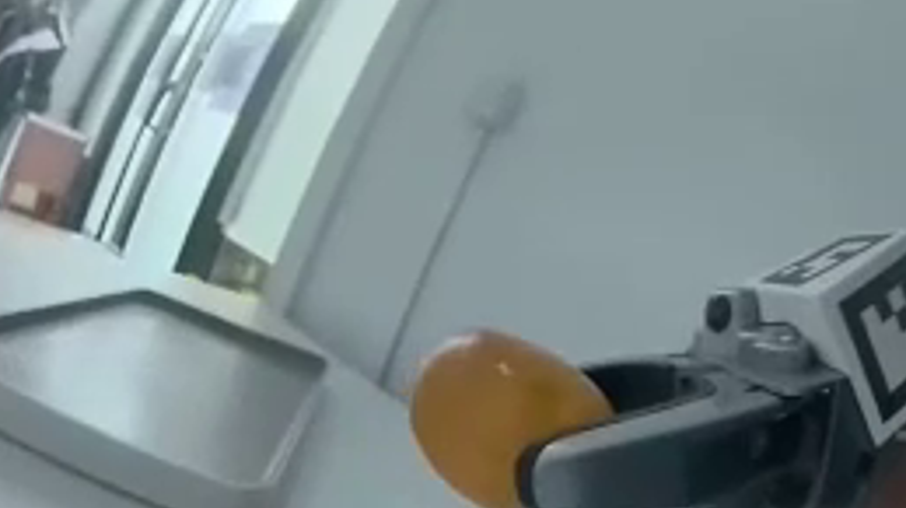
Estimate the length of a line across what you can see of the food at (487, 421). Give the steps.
Actual span ~ 6.3 cm
Edge pixels: (436, 475), (552, 354)
Span in the image = sqrt((552 - 436)**2 + (475 - 354)**2) = 168 px
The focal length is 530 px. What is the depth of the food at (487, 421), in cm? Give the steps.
Depth = focal length * actual span / span in the image = 530 * 6.3 / 168 = 19.9 cm
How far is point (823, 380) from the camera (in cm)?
17.4
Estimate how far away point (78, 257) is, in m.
0.686
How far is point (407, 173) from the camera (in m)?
0.977
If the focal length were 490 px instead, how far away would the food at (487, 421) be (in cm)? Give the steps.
Depth = focal length * actual span / span in the image = 490 * 6.3 / 168 = 18.4 cm
